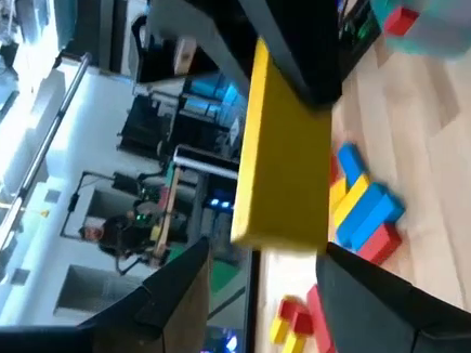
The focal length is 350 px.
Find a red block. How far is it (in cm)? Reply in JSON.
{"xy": [383, 243], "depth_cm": 36.6}
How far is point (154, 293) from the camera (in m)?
0.070
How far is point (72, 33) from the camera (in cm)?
376.1
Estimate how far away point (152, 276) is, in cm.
7.9
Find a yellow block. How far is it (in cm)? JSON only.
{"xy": [282, 193], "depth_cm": 10.2}
